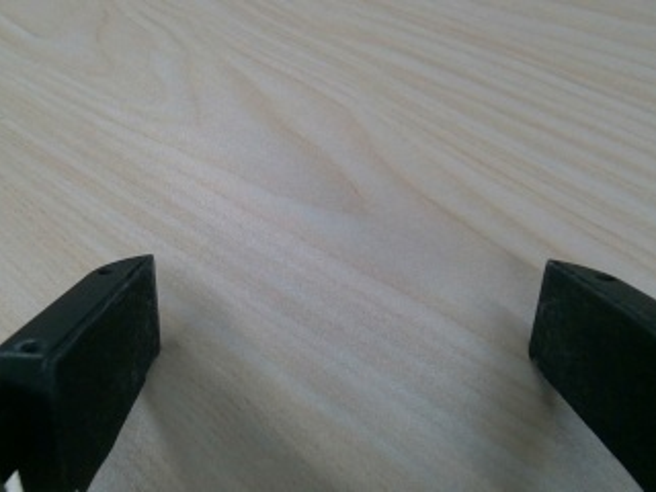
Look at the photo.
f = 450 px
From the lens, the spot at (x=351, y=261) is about 11 cm away.
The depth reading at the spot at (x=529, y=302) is 11 cm.
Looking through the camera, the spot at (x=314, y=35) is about 15 cm away.
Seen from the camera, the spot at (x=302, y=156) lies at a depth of 13 cm.
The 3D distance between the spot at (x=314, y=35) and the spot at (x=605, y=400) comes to 13 cm.
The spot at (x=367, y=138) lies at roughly 13 cm from the camera.
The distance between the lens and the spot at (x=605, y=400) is 7 cm.
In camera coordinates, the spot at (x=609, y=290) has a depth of 8 cm.
